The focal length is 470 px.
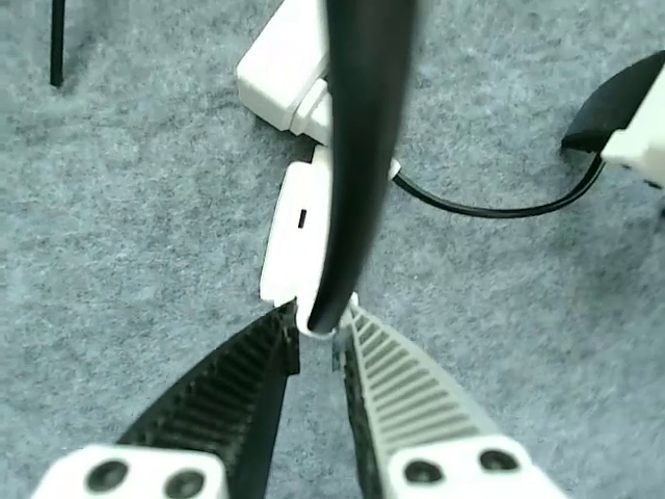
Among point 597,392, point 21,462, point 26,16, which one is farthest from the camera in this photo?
point 597,392

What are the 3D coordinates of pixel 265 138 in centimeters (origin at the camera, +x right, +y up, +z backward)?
(-2.4, 4.0, -16.9)

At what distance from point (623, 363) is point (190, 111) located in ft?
0.674

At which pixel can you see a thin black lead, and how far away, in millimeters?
(488, 213), 184 millimeters

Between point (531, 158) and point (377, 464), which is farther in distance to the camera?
point (531, 158)

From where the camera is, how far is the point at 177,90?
6.41 inches

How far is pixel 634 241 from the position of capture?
0.195 m

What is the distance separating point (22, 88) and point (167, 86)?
0.047m

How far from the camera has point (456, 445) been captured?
7.8 cm

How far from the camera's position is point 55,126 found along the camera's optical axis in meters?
0.160

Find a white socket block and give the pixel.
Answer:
(296,222)

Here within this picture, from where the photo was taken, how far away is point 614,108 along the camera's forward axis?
5.75 inches

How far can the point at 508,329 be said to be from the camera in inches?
7.65

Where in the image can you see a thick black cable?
(358, 115)

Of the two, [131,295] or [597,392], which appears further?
[597,392]

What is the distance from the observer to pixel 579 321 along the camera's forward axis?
0.650ft

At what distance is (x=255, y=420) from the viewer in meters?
0.091

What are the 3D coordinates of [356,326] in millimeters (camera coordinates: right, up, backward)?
(6, -20, -120)

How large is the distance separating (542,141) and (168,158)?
0.141 m

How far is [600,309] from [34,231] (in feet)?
0.725
